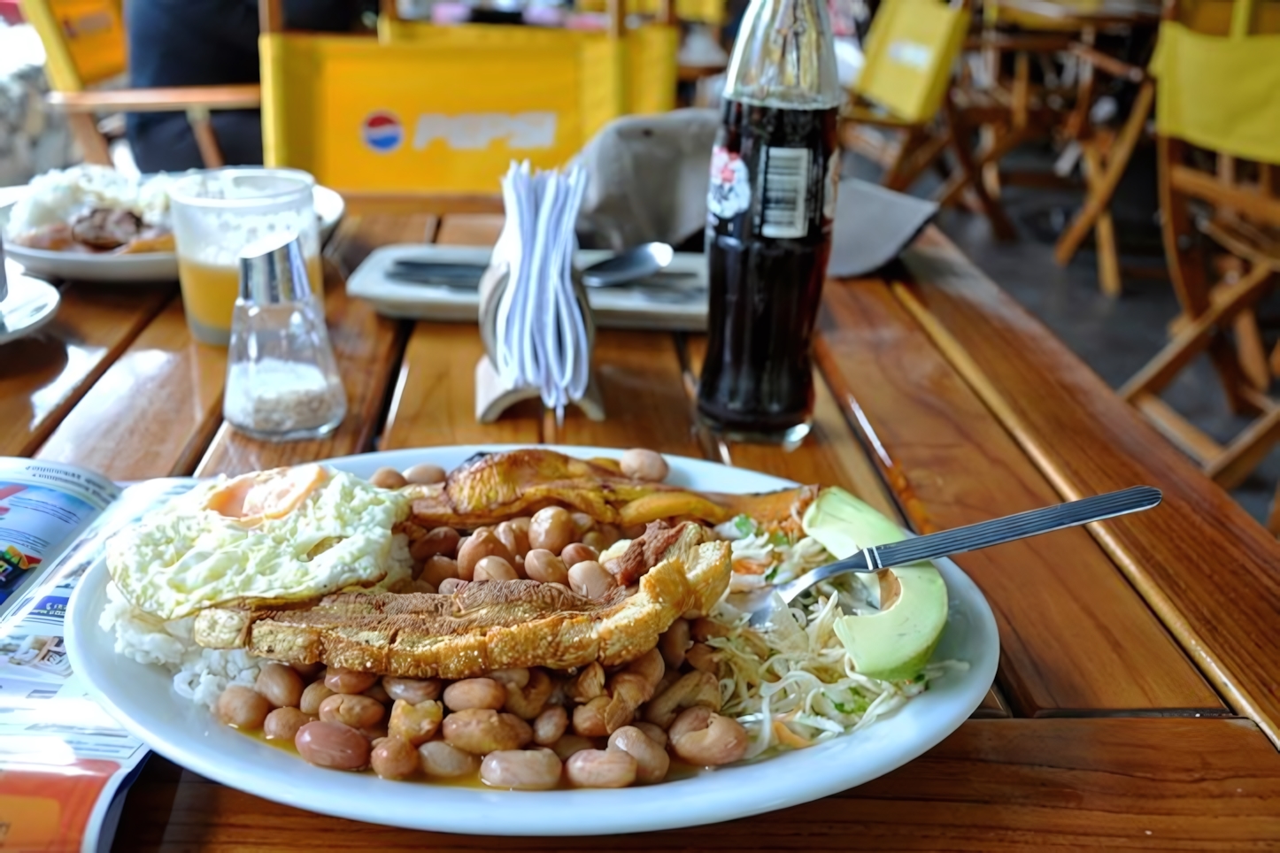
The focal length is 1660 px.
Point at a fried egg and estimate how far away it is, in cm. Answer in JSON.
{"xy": [263, 542], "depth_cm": 61.2}
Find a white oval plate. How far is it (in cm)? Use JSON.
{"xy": [540, 810], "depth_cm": 52.5}
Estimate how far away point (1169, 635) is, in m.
0.67
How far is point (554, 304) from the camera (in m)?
0.83
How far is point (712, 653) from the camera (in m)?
0.60
